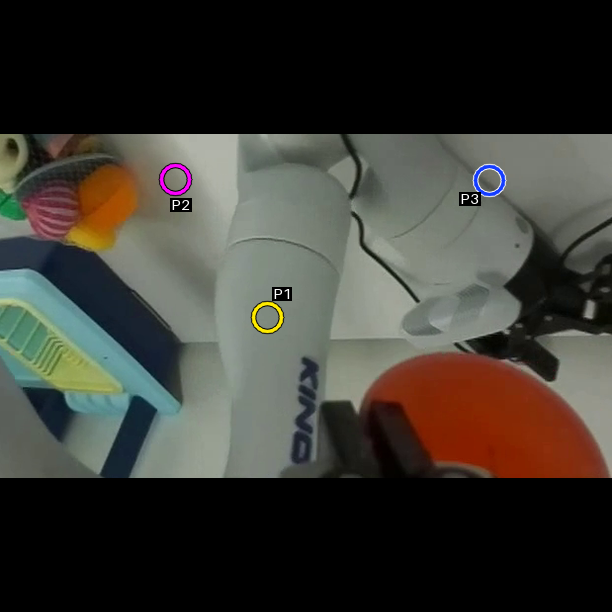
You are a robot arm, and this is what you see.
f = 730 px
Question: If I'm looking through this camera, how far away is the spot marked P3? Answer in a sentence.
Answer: The spot marked P3 is at a depth of 21.6 inches.

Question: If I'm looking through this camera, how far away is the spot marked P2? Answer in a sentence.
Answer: Looking through the camera, the spot marked P2 is about 26.0 inches away.

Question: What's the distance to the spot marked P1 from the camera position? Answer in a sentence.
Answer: From the lens, the spot marked P1 is about 15.5 inches away.

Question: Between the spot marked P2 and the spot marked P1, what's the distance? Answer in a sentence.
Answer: The vector from the spot marked P2 to the spot marked P1 has a length of 12.2 inches.

